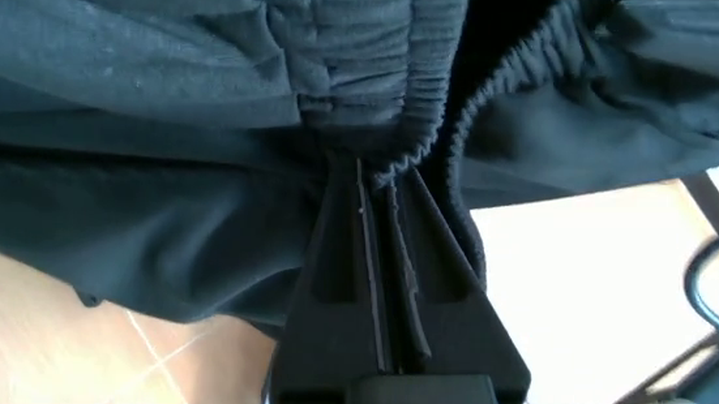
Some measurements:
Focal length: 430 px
In this image, the depth of pixel 213,383 is roughly 1.1 metres.
By my estimate, pixel 33,355 is 1.0 metres from the camera.
The range from the camera to pixel 516,276 is 1.3 metres.
Looking through the camera, pixel 509,224 is about 1.4 metres away.
The distance between the lens and pixel 593,230 is 1.4 metres.
Pixel 565,309 lies at a distance from pixel 213,383 of about 1.1 metres.
The range from the camera to pixel 565,309 is 1.4 metres.
The distance of pixel 509,224 from pixel 33,355 is about 1.4 metres.
